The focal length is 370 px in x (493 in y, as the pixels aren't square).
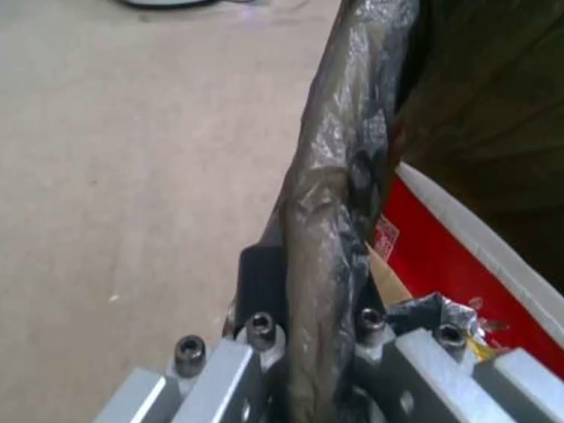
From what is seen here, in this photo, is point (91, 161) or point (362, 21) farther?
point (91, 161)

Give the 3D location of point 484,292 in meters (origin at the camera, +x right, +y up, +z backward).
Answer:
(0.120, -0.036, -0.222)

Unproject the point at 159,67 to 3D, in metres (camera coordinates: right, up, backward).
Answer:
(-0.374, 0.327, -1.096)

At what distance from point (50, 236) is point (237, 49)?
72.9cm

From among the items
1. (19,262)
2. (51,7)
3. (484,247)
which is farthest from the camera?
(51,7)

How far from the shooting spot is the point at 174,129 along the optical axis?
932 mm

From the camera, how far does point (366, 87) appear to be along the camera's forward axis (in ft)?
0.433

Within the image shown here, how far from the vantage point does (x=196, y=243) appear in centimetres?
72.4

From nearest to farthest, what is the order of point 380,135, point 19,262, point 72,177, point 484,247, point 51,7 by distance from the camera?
point 380,135
point 484,247
point 19,262
point 72,177
point 51,7

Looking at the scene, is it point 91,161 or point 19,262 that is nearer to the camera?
point 19,262

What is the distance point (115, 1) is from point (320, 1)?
782 mm

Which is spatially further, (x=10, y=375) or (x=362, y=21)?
(x=10, y=375)

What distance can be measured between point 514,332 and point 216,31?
1216 mm

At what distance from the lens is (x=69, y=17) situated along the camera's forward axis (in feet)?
4.107

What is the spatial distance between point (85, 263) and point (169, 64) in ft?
1.995

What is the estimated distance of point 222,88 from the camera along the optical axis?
105.5 centimetres

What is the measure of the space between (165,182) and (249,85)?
0.382 meters

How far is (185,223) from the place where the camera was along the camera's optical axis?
29.63 inches

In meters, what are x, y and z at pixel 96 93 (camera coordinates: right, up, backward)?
(-0.522, 0.250, -1.001)

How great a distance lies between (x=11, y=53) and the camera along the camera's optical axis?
1090 mm

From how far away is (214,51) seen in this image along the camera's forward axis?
1179mm

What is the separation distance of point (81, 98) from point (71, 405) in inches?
26.93

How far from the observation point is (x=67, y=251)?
2.258ft
